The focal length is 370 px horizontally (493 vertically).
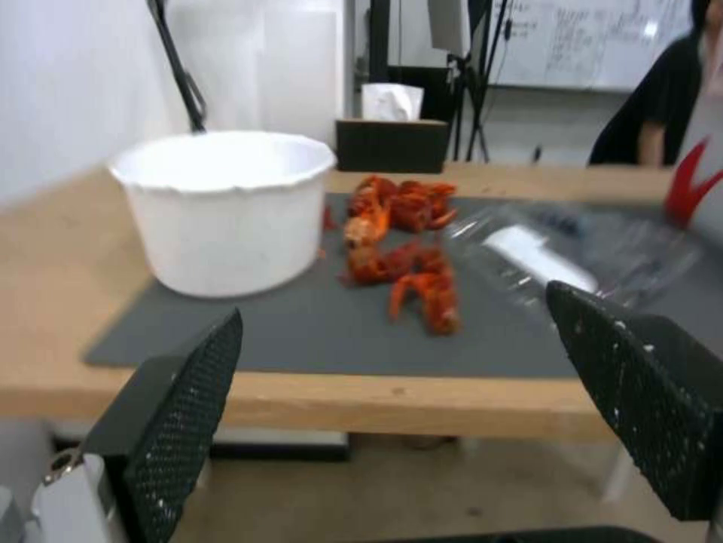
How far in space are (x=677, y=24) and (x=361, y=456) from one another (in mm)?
3000

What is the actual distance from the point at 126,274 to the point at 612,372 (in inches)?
17.79

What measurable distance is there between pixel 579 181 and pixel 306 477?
0.987 metres

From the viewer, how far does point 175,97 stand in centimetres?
82.5

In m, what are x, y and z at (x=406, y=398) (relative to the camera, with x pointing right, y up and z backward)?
(0.033, -0.069, -0.270)

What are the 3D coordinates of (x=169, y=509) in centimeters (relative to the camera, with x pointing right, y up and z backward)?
(-4.1, -3.8, -7.8)

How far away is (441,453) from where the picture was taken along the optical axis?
1.244 m

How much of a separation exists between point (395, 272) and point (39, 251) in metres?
0.436

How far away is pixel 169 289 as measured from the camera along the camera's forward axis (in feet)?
1.236

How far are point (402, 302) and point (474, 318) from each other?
7.0cm

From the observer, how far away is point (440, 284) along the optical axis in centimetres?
34.9

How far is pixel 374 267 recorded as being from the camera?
14.93 inches

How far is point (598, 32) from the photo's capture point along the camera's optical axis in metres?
2.484

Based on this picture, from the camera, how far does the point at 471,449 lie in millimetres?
1255

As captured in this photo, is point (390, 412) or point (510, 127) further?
point (510, 127)

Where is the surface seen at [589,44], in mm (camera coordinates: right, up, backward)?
(1583, 1193, -2514)

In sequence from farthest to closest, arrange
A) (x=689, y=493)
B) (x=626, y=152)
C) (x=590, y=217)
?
(x=626, y=152), (x=590, y=217), (x=689, y=493)

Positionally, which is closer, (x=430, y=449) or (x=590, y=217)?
(x=590, y=217)

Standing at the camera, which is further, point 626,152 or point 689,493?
point 626,152

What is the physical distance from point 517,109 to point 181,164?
9.777 ft

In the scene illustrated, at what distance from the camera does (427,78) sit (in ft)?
8.553

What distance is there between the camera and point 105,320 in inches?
13.19

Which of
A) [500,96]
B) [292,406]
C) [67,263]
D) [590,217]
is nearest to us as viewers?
[292,406]
